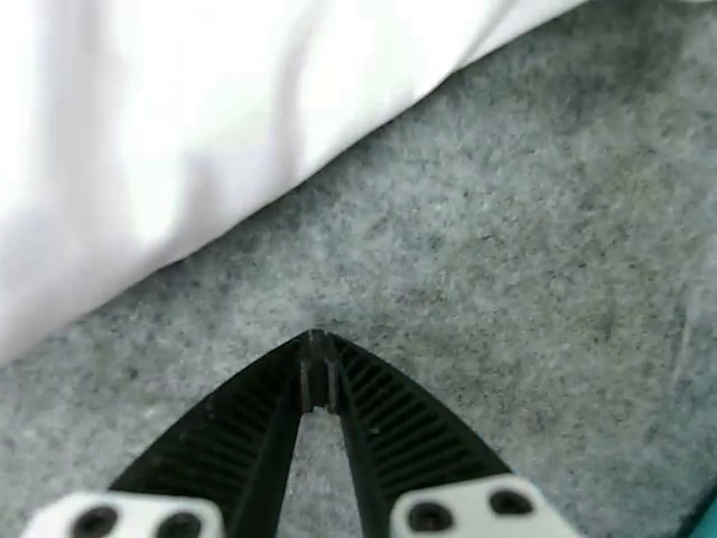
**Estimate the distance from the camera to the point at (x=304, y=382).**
11.0 cm

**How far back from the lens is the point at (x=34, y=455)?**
12.6 cm

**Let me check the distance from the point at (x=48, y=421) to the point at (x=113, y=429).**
1.6 cm

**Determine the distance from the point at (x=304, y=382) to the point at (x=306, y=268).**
2.8 cm

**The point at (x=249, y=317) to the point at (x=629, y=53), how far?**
10.7 cm

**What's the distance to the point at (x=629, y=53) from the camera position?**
11.5 cm

